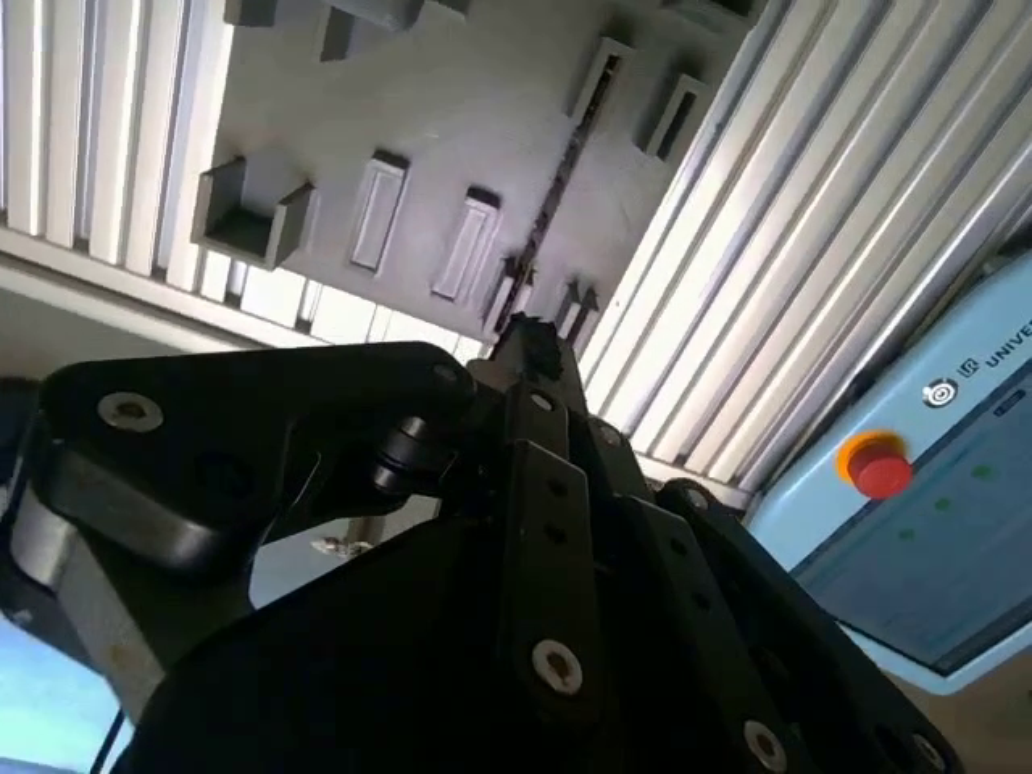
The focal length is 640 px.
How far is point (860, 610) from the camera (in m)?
0.413
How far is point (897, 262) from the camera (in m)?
0.331
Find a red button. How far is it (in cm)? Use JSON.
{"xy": [879, 471], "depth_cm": 33.3}
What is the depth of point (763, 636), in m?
0.095
